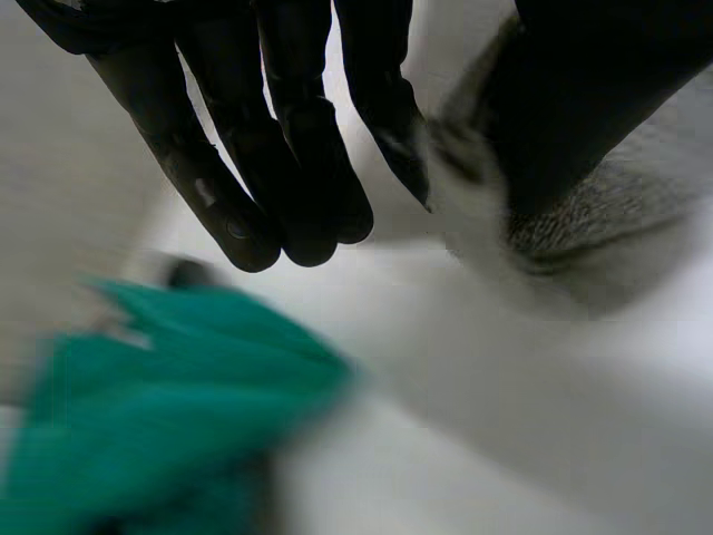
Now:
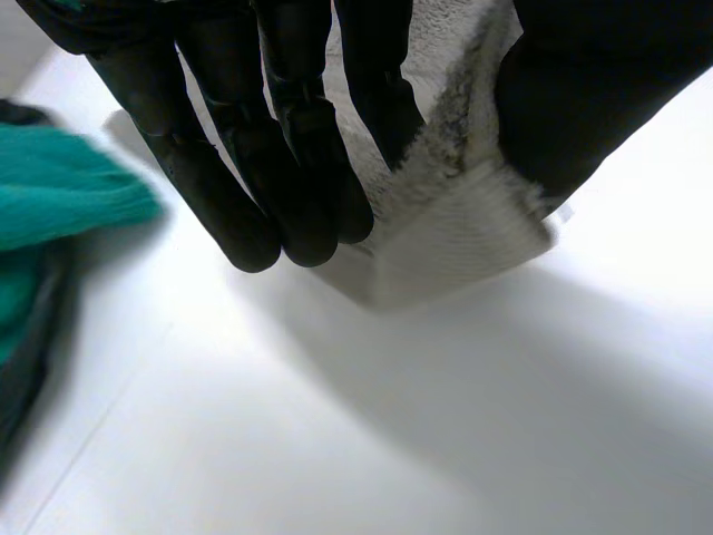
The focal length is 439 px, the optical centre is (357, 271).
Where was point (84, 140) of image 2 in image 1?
[257, 302]
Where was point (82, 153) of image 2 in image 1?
[260, 317]
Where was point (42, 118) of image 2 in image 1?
[199, 267]
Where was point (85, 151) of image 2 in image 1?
[261, 313]
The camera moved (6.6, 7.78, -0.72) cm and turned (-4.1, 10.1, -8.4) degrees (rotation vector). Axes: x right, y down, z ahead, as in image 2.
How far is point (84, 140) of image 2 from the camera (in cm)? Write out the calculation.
Same point in image 1: (257, 302)
Lens distortion: small
With the camera's turn undone = (257, 302) rotated by (4.1, -10.1, 8.4) degrees = (170, 250)
Shift in y = 250 − 140 = 110 px
Pixels from centre = 250 − 271 = -21 px
Depth = (focal length × move down − pixels from centre × move ahead) ÷ shift = (439 × 7.78 − (-21) × (-0.72)) ÷ 110 = (3415.42 − 15.12) ÷ 110 = 3400.3 ÷ 110 = 30.9 cm
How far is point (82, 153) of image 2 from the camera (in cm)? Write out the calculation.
Same point in image 1: (260, 317)
Lens distortion: small
With the camera's turn undone = (260, 317) rotated by (4.1, -10.1, 8.4) degrees = (172, 266)
Shift in y = 266 − 153 = 113 px
Pixels from centre = 266 − 271 = -5 px
Depth = (focal length × move down − pixels from centre × move ahead) ÷ shift = (439 × 7.78 − (-5) × (-0.72)) ÷ 113 = (3415.42 − 3.6) ÷ 113 = 3411.82 ÷ 113 = 30.2 cm
